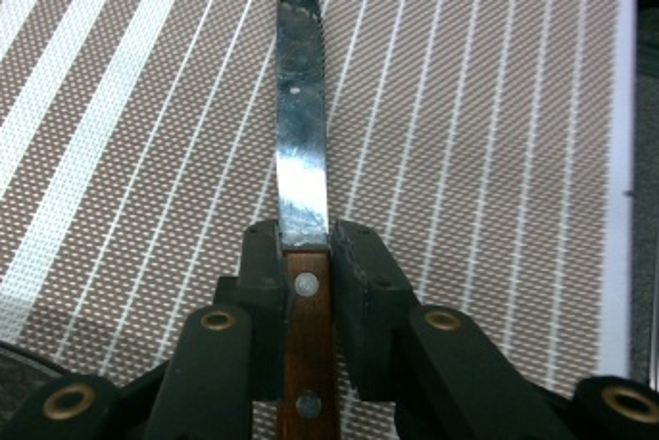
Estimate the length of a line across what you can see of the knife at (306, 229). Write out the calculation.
Real size ≈ 1.1 cm
Edge pixels: (279, 229), (327, 229)
Size in pixels = 327 - 279 = 48 px
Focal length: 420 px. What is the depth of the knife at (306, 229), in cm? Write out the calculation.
Depth = focal length × real size / size in pixels = 420 × 1.1 / 48 = 9.6 cm
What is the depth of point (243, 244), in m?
0.089
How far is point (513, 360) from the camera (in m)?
0.113
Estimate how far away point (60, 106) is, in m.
0.132
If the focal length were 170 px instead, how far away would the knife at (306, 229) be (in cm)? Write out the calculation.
Depth = focal length × real size / size in pixels = 170 × 1.1 / 48 = 3.9 cm
